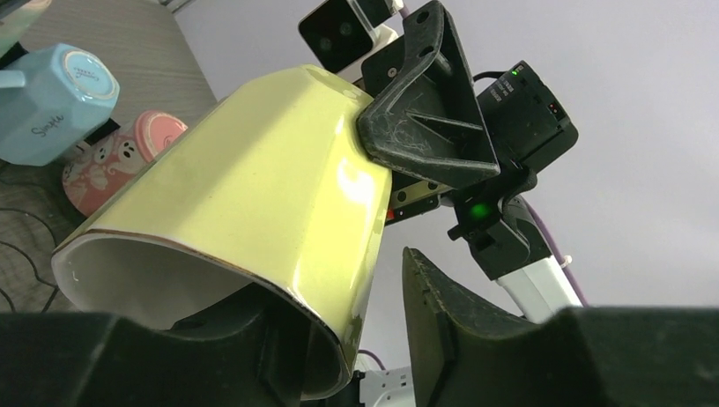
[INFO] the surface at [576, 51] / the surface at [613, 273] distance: 41.0 cm
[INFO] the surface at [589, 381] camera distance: 3.1 cm
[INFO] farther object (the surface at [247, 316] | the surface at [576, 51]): The surface at [576, 51]
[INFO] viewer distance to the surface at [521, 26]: 64.8 cm
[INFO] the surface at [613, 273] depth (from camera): 70.4 cm
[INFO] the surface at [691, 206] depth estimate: 65.1 cm
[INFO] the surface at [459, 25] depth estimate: 66.8 cm
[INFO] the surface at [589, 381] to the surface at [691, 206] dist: 83.5 cm
